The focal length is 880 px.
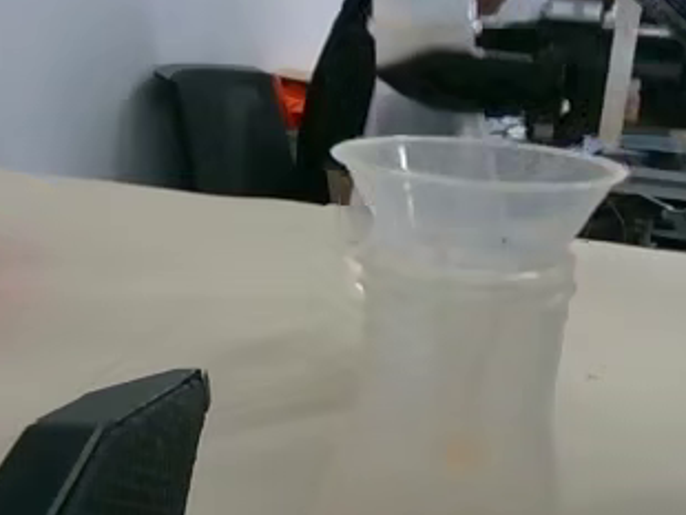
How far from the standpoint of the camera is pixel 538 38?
375 millimetres

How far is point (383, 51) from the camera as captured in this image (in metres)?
0.389

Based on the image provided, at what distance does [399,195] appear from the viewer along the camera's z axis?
6.38 inches

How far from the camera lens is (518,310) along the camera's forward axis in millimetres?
164

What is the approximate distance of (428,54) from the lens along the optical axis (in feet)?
1.258

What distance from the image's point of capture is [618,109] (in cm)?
36.5

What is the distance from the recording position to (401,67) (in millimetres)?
389

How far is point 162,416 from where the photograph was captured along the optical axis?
0.087 meters

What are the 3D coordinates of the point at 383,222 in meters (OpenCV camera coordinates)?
(0.008, -0.006, 0.167)

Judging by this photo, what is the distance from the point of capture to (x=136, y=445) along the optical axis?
0.260 ft
